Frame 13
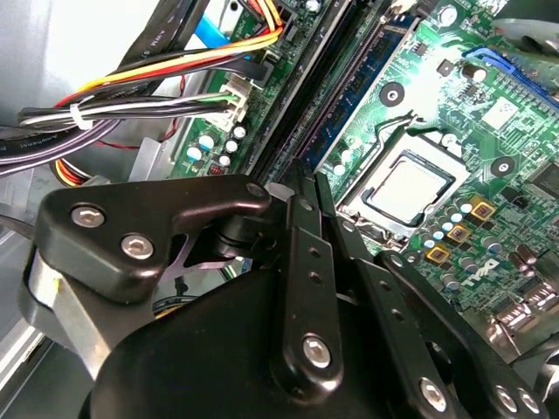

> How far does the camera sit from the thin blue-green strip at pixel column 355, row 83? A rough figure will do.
about 16 cm
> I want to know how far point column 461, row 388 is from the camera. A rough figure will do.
about 9 cm
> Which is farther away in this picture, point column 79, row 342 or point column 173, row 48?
point column 173, row 48
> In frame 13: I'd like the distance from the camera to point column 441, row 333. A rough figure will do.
about 10 cm
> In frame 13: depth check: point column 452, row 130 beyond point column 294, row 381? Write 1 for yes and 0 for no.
1
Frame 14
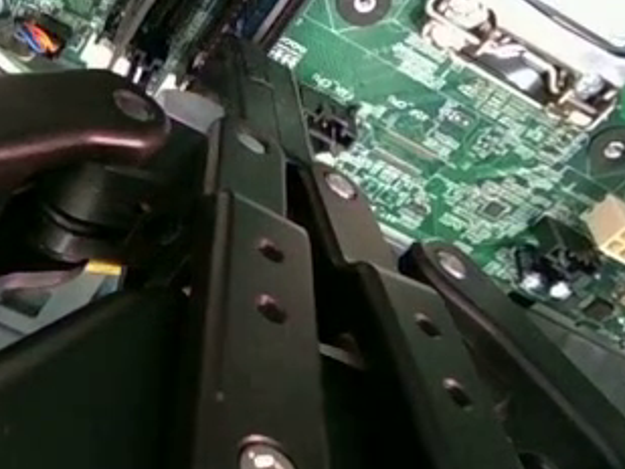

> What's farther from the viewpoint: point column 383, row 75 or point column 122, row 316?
point column 383, row 75
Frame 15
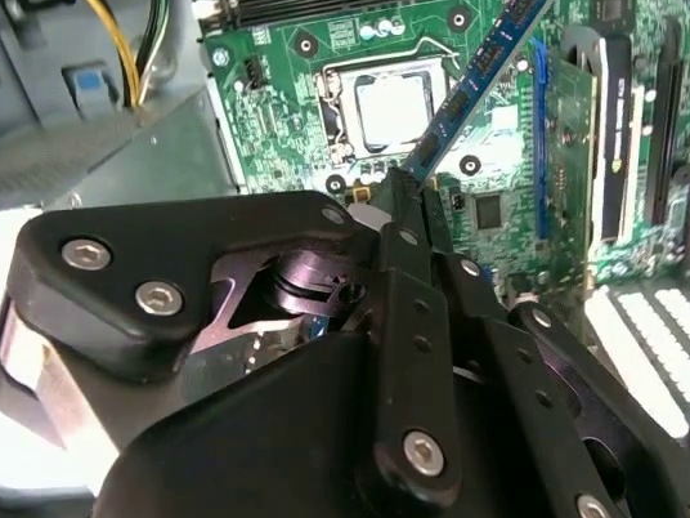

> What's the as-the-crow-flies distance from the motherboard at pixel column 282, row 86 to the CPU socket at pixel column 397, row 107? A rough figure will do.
about 6 cm
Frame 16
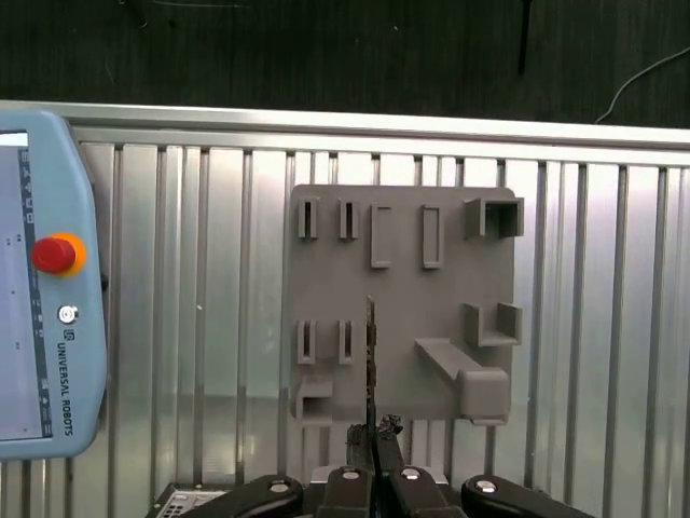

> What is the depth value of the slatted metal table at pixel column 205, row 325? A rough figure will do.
about 40 cm
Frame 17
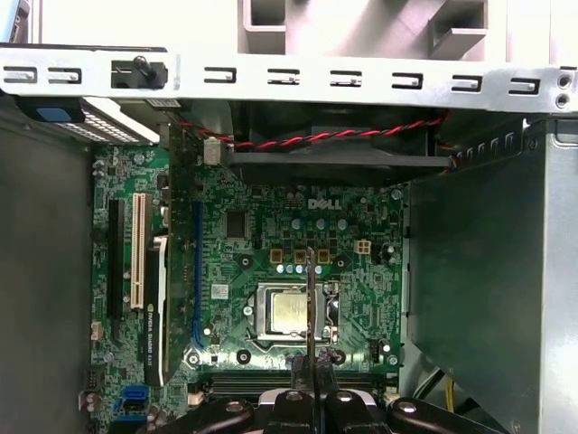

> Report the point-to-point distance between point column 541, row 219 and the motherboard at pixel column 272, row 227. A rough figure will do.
about 18 cm
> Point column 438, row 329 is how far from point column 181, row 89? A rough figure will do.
about 22 cm
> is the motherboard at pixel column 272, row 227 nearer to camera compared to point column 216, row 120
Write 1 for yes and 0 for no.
0
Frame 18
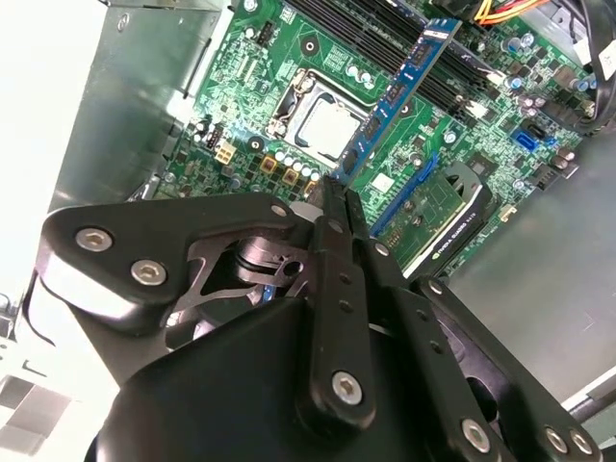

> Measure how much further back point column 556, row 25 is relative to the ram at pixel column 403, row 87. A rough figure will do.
about 6 cm
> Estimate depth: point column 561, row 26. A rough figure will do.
about 23 cm
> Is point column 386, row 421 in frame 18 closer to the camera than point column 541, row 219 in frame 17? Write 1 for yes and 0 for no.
1
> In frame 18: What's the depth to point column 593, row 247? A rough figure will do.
about 22 cm
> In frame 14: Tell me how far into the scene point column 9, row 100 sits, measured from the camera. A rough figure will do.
about 10 cm
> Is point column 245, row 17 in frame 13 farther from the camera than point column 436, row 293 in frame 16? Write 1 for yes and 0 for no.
0
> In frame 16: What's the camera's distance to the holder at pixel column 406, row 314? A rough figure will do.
about 39 cm
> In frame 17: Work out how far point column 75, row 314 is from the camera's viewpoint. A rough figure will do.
about 26 cm
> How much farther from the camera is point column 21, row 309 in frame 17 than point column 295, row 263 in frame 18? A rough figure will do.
8 cm
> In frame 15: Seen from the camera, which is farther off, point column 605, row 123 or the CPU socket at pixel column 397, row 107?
the CPU socket at pixel column 397, row 107
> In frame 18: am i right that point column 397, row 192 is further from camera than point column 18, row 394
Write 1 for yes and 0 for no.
0
